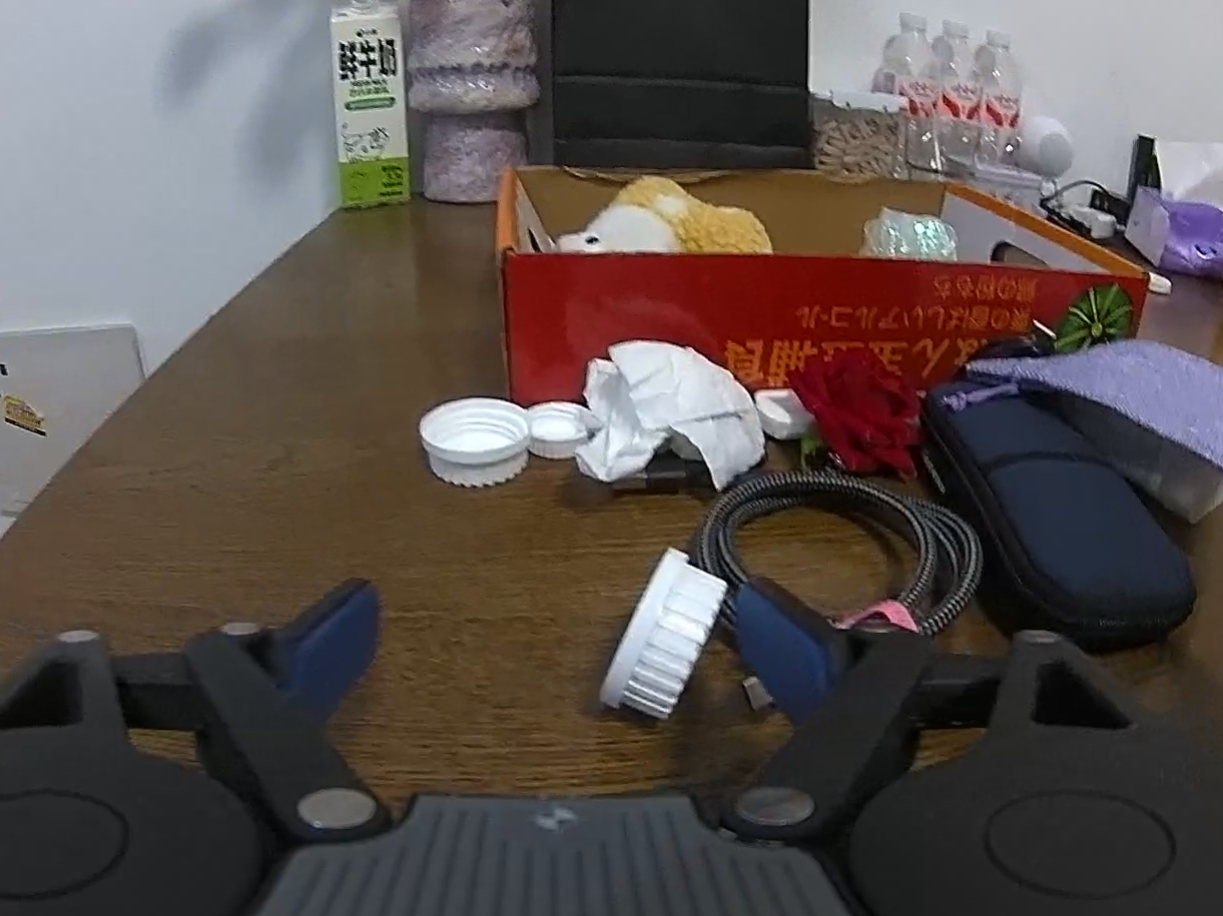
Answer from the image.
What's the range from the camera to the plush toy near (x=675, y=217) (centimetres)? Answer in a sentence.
The plush toy near (x=675, y=217) sits 41.2 cm from the camera.
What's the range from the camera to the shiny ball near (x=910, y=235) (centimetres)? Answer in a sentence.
The camera is separated from the shiny ball near (x=910, y=235) by 41.1 cm.
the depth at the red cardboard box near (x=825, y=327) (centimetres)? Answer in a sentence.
The range from the camera to the red cardboard box near (x=825, y=327) is 29.4 cm.
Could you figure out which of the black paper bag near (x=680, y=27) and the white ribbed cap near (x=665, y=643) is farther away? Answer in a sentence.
Of the black paper bag near (x=680, y=27) and the white ribbed cap near (x=665, y=643), the one farther from the camera is the black paper bag.
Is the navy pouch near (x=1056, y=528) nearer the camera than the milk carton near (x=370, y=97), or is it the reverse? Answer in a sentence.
Of the navy pouch near (x=1056, y=528) and the milk carton near (x=370, y=97), the camera is closer to the navy pouch.
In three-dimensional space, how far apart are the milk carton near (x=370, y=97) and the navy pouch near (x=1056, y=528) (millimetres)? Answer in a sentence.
The Euclidean distance from the milk carton near (x=370, y=97) to the navy pouch near (x=1056, y=528) measures 697 mm.
